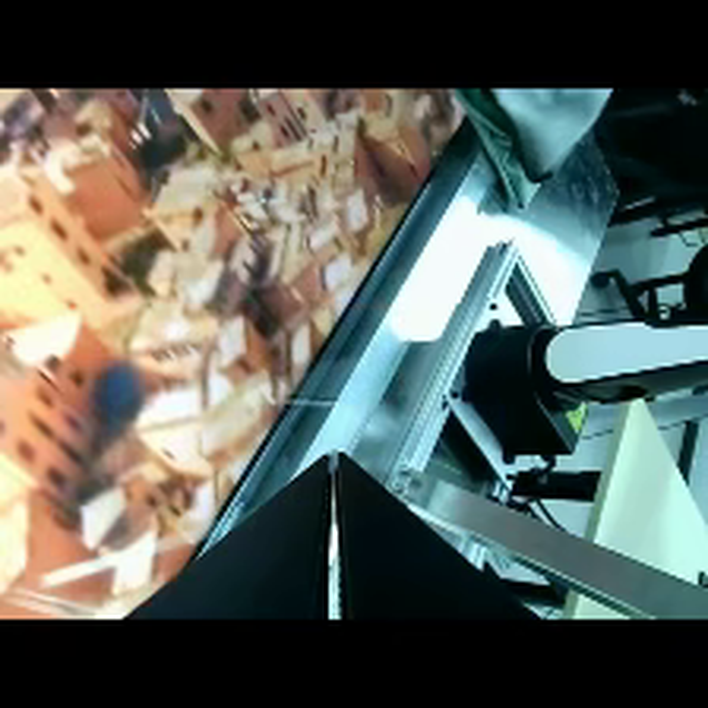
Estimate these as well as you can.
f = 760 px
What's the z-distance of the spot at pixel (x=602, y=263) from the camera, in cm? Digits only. 275.1
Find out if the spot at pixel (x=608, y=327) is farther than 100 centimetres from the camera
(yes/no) No.
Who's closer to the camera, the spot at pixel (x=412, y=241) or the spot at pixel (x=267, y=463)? spot at pixel (x=267, y=463)
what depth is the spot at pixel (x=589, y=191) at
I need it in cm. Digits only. 108.3
